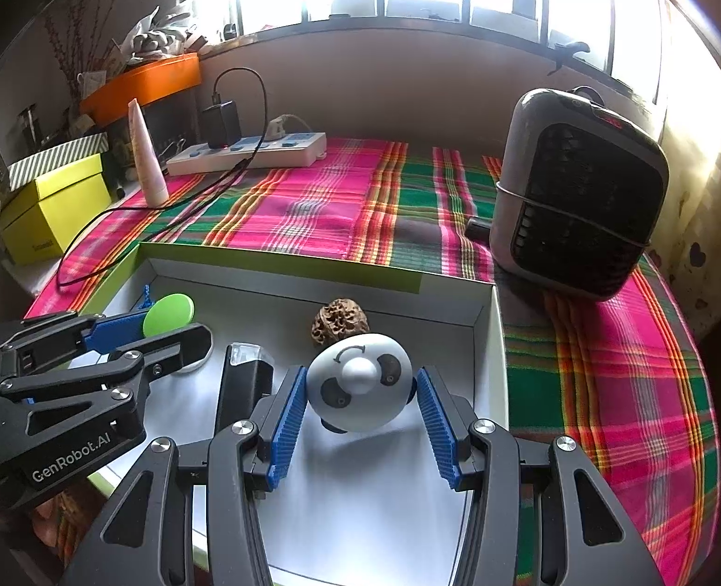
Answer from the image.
Operator: nearer the camera? pixel <353, 224> or the grey heater at <581, 193>
Robot: grey heater at <581, 193>
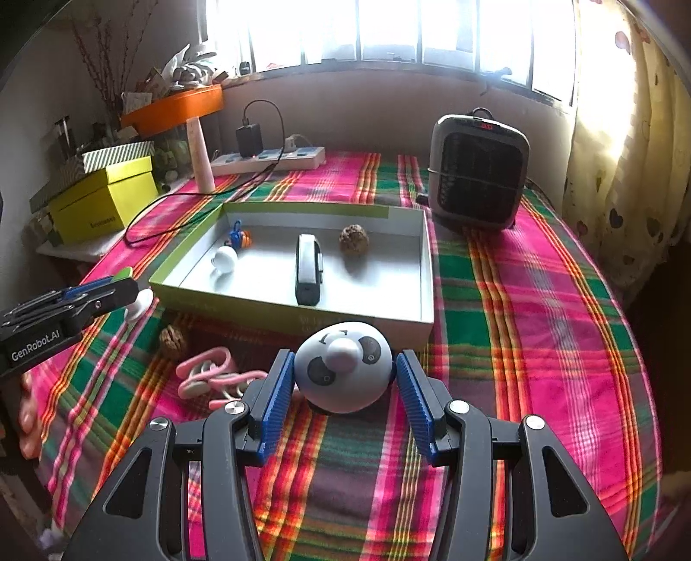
Operator: nearer the camera? the grey-and-black heater at <479, 171> or the panda-faced white toy at <342, 366>
Robot: panda-faced white toy
